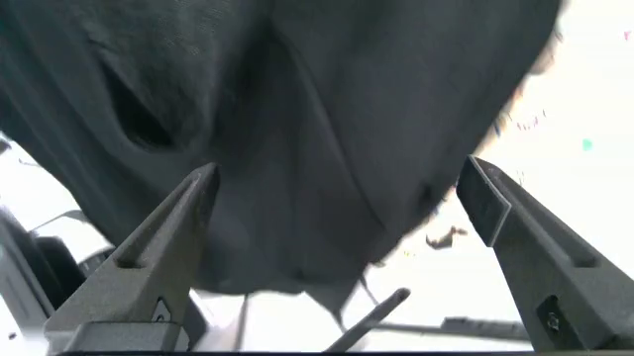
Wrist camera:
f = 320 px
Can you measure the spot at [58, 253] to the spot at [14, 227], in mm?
66 mm
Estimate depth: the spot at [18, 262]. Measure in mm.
293 mm
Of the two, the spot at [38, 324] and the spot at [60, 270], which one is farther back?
the spot at [60, 270]
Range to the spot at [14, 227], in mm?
312 mm
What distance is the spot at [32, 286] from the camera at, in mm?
289 mm
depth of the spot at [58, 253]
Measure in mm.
366 mm
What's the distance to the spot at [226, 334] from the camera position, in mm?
736 mm
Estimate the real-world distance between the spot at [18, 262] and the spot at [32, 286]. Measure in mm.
27 mm
